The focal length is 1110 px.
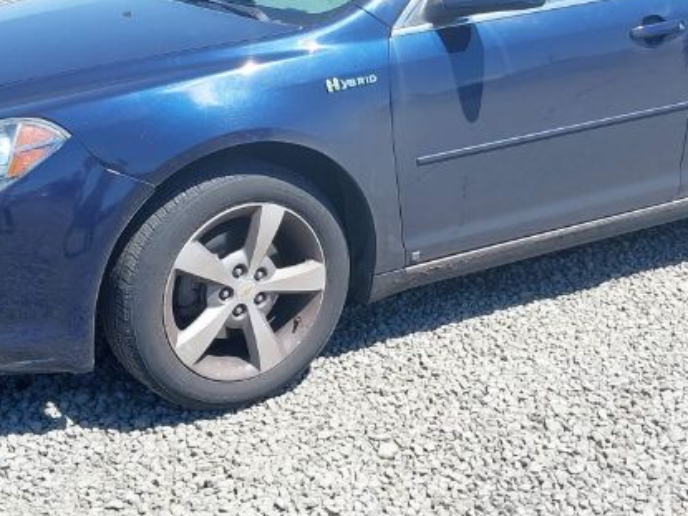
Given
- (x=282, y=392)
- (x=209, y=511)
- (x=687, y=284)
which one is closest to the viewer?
(x=209, y=511)

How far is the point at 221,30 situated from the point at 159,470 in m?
1.41

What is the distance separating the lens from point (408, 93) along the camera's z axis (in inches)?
142

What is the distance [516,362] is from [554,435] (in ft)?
1.57

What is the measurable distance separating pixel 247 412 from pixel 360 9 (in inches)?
53.7

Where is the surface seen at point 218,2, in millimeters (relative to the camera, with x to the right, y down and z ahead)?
(-459, -929, 3976)

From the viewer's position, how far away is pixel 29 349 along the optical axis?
3287 mm

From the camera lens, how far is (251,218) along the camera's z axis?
344cm

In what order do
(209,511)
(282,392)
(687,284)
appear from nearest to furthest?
(209,511) → (282,392) → (687,284)

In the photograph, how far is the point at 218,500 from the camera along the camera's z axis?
3.14 metres

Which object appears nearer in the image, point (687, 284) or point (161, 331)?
point (161, 331)

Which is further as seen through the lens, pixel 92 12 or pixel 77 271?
pixel 92 12

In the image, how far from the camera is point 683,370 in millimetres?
3814

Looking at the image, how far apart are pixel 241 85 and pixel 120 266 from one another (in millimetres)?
652

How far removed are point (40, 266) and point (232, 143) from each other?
66 cm

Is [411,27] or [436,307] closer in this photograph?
[411,27]

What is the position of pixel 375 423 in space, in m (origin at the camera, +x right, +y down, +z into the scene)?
(0.10, 0.52, 3.52)

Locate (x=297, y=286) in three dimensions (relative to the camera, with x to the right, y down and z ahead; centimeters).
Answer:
(-15, 9, 355)

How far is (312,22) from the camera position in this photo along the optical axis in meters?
3.60

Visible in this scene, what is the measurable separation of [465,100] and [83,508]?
5.77ft

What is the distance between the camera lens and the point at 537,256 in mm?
4435

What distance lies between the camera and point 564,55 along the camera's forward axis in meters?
3.88

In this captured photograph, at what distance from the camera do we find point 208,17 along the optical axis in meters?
3.78
